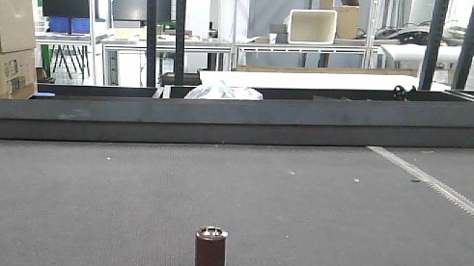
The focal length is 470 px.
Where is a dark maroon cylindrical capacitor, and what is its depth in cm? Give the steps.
Position in the image: (209, 237)
Opposite edges: (196, 251), (225, 253)
Apparent size = √((225 - 196)² + (253 - 251)²) = 29 px
Actual size ≈ 2.7 cm
Distance = focal length · actual size / apparent size = 470 · 2.7 / 29 = 43.8 cm
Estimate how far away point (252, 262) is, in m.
0.480
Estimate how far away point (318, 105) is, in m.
0.913
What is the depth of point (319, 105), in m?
0.914
